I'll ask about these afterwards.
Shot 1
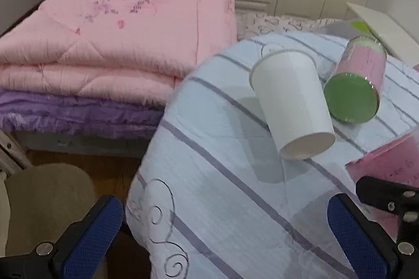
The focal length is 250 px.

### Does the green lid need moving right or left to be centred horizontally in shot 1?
Left

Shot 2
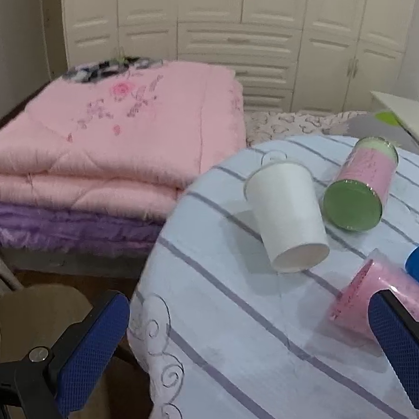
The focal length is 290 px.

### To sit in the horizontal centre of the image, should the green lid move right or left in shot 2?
Left

